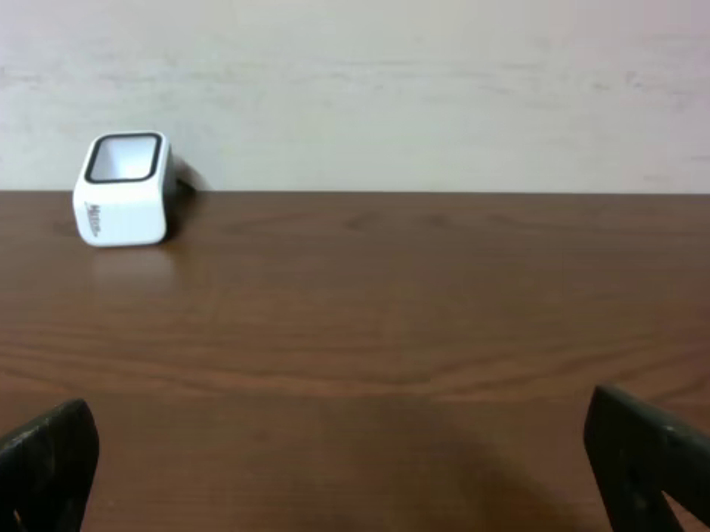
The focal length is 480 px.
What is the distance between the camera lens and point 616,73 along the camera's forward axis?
53.6cm

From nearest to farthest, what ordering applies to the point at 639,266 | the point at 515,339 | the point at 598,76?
the point at 515,339 → the point at 639,266 → the point at 598,76

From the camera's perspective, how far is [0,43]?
0.51 m

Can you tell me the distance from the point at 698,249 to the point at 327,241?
0.38 meters

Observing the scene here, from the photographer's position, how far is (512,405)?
31.6 centimetres

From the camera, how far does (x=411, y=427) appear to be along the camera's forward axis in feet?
0.98

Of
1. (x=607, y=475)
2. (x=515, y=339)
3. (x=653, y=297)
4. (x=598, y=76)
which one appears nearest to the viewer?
(x=607, y=475)

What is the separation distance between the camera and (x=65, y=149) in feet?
1.89

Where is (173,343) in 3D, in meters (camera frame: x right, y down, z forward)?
(-0.138, 0.059, 0.359)

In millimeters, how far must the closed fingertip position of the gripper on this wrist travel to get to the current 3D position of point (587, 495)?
231

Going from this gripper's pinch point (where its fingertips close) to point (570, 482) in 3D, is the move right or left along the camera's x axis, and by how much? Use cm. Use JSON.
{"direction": "right", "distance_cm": 12.3}

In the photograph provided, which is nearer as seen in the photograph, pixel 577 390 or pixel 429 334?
pixel 577 390

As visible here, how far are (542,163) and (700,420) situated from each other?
357 mm

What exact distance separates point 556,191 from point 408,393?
0.40 meters

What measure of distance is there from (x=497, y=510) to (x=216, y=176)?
0.48 m

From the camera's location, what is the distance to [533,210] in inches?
22.40

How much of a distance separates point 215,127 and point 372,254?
25.4 centimetres

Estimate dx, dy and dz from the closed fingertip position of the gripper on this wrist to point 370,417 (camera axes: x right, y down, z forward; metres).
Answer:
(0.014, 0.061, 0.210)

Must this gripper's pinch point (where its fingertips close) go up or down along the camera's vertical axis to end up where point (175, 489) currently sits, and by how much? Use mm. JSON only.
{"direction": "down", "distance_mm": 89}

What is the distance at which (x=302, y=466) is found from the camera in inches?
10.74

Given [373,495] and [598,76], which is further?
[598,76]

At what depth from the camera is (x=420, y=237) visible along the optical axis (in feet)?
1.67

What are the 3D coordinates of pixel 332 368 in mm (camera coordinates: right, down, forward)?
(-17, 73, 341)

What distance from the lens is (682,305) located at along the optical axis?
414mm

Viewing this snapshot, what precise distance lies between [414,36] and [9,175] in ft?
1.74

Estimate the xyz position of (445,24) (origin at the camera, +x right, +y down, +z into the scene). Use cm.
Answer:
(9.6, -25.5, 50.8)
